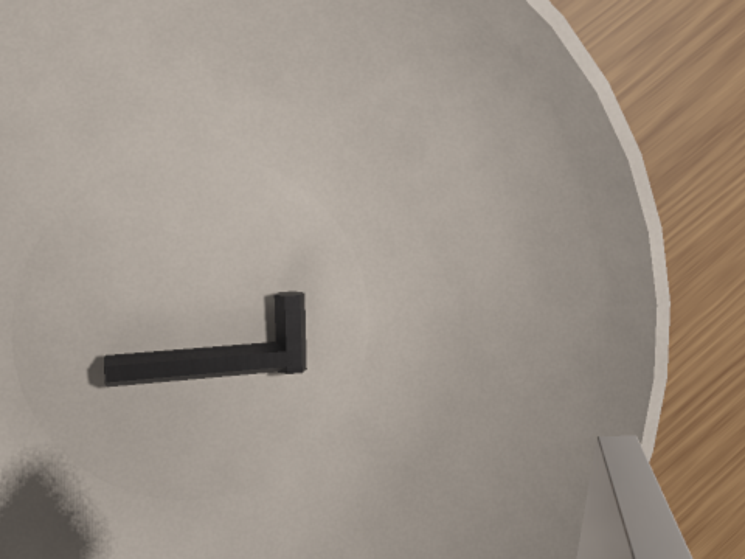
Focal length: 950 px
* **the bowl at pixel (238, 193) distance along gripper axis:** 95 millimetres.
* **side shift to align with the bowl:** Left by 16 millimetres.
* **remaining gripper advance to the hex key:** 75 millimetres.
